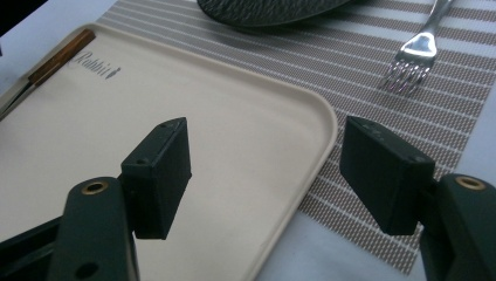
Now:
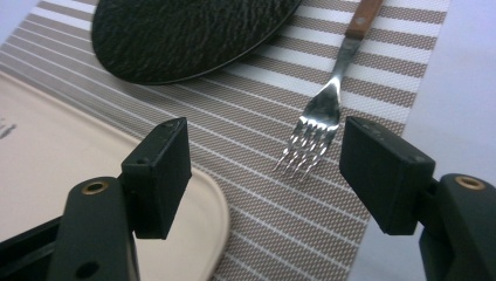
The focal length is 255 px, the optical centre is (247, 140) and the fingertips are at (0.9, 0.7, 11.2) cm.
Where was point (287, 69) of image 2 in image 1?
[379, 23]
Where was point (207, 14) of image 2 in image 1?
out of view
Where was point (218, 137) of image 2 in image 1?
[314, 73]
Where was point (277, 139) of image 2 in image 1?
[373, 74]
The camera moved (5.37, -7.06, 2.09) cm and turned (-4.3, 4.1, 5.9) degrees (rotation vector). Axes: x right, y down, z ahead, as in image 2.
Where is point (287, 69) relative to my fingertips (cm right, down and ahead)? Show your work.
Match in image 1: (379, 23)
Lens distortion: small
With the camera's turn undone = (379, 23) rotated by (4.3, -4.1, -5.9) degrees = (348, -9)
Shift in y = -9 − 69 = -78 px
Pixels from centre = -9 − 140 = -149 px
Depth = (focal length × move down − pixels from centre × move ahead) / shift = (255 × (-7.06) − (-149) × 2.09) / (-78) = (-1800.3 − (-311.41)) / (-78) = -1488.89 / (-78) = 19.1 cm
Right of the camera = (x − centre x) × depth / focal length = (287 − 247) × 19.1 / 255 = 3.0 cm
Down from the camera = (y − centre y) × depth / focal length = (69 − 140) × 19.1 / 255 = -5.3 cm
From the fingertips = (right, down, depth) − fingertips = (3.0, -5.3, 19.1) − (0.9, 0.7, 11.2) = (2.1, -6.0, 7.9) cm
Between the fingers? no
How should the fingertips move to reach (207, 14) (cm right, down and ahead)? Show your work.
Match in image 1: out of view, so can't triangulate
Depth ≈ 21.9 cm
Right of the camera = (x − centre x) × depth / focal length = (207 − 247) × 21.9 / 255 = -3.4 cm
Down from the camera = (y − centre y) × depth / focal length = (14 − 140) × 21.9 / 255 = -10.8 cm
From the fingertips = (right, down, depth) − fingertips = (-3.4, -10.8, 21.9) − (0.9, 0.7, 11.2) = (-4.3, -11.5, 10.7) cm
Between the fingers? no
